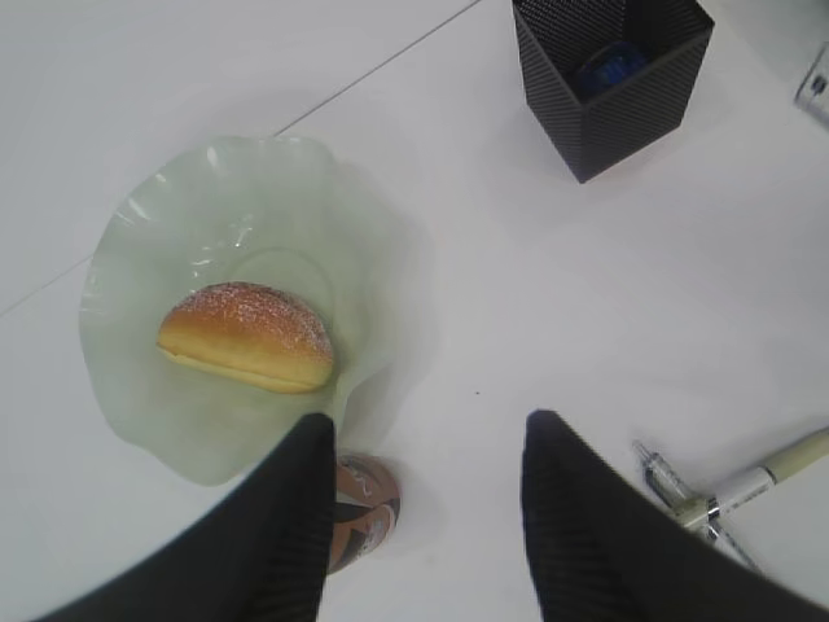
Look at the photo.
Q1. Suppose the picture is shown in a mirror. Does the holder seen at (x=609, y=91) then appear on the left?
1: no
2: yes
A1. 2

Q2. Of the two upright gridlines in a rule-of-thirds overlay, which one, left or right, is more distant from the holder seen at (x=609, y=91)?
1: right
2: left
A2. 2

Q3. Does a rightward nudge carry the pale green wavy plate seen at (x=222, y=195) toward the centre or away from the centre of the image?
1: away from the centre
2: toward the centre
A3. 2

